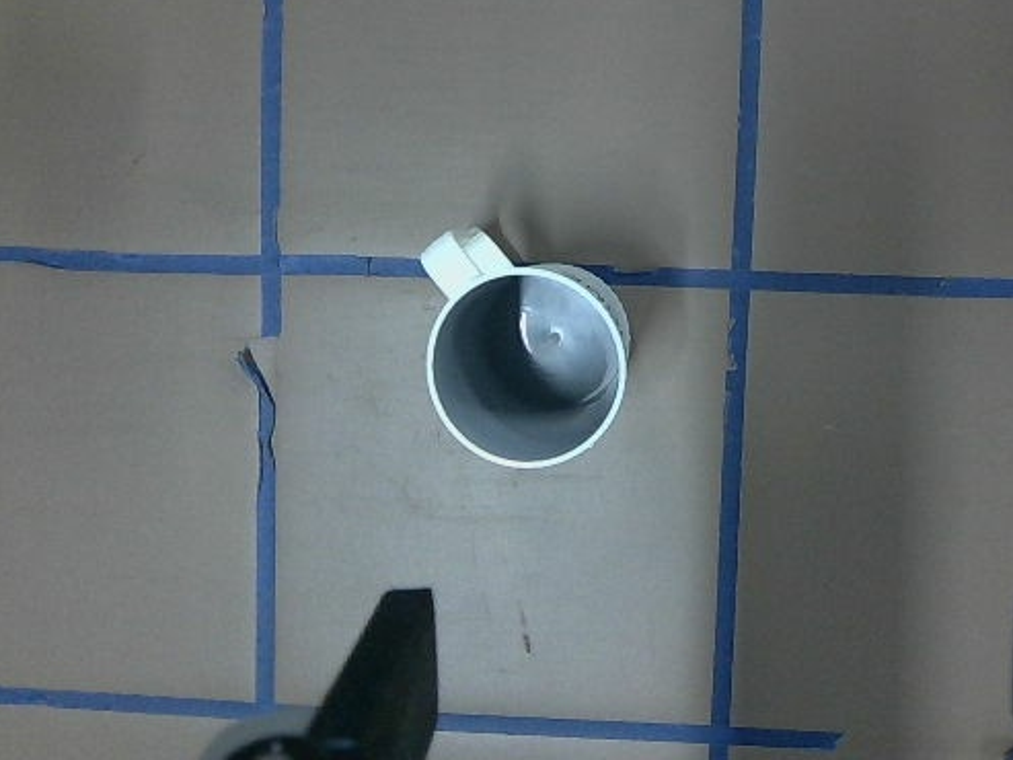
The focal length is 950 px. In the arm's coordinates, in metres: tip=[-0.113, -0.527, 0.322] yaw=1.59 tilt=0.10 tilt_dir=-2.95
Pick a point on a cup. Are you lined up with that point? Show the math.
Cup: pixel (527, 368)
Going straight down, the gripper lands at: (687, 376)
Offset right in the picture ≈ -0.082 m
Offset up in the picture ≈ 0.006 m
Picture right, in the arm's axes = (cos(yaw), sin(yaw)) = (cos(1.59), sin(1.59)) = (-0.019, 1.000)
Picture up, in the arm's axes = (-sin(yaw), cos(yaw)) = (-1.000, -0.019)
Move = offset right × picture right + offset up × picture up = -0.082 × (-0.019, 1.000) + 0.006 × (-1.000, -0.019) = (-0.004, -0.082) m
Target = tip + move = (-0.113, -0.527) + (-0.004, -0.082) = (-0.117, -0.609) m
Length of the move = √((-0.004)² + (-0.082)²) = 0.082 m
Lined up (within 0.02 m)? 0.082 ≥ 0.02, so no
